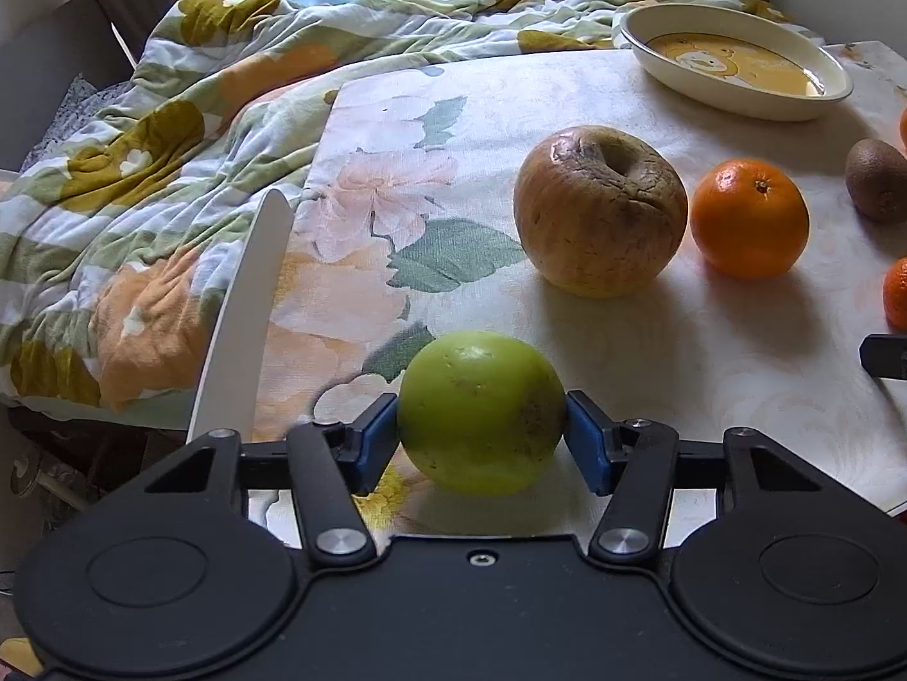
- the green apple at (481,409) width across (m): 0.046
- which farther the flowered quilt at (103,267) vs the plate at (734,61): flowered quilt
